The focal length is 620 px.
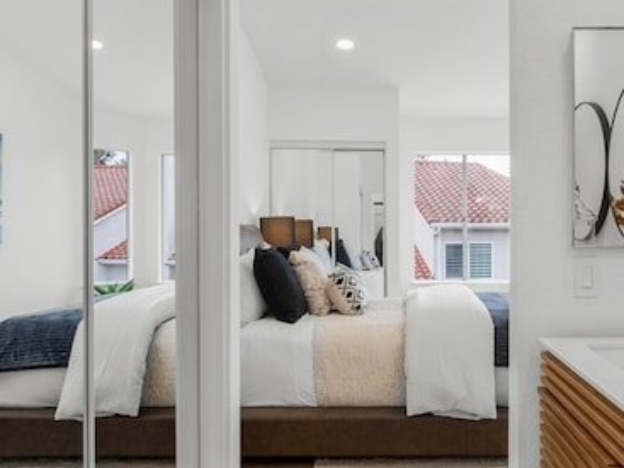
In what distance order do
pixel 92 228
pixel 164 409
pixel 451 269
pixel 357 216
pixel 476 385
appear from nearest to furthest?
pixel 92 228 → pixel 164 409 → pixel 476 385 → pixel 357 216 → pixel 451 269

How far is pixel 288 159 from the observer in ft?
20.9

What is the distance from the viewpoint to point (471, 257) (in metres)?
7.86

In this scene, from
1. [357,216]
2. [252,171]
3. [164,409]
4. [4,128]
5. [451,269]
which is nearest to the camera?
[4,128]

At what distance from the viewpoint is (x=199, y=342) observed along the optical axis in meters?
1.89

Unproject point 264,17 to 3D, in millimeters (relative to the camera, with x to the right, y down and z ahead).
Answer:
(-324, -1535, 4601)

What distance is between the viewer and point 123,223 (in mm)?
1553

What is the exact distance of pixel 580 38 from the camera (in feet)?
6.05

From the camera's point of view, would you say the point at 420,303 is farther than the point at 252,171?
No

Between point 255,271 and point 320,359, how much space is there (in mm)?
684

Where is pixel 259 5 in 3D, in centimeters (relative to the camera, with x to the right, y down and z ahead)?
(-34, -154, 437)

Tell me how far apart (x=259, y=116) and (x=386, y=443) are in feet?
11.8

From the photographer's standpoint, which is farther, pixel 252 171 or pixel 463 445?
pixel 252 171

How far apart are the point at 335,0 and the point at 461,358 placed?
99.8 inches

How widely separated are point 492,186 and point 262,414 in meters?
5.71

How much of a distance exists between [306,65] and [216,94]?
391 cm

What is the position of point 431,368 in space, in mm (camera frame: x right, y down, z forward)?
(588, 663, 2983)

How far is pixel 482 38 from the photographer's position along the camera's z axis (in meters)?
4.79

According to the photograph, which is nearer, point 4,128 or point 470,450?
point 4,128

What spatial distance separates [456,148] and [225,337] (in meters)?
6.14

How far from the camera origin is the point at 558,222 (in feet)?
6.13

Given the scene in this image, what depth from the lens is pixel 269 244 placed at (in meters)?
5.69

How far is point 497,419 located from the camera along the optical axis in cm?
296
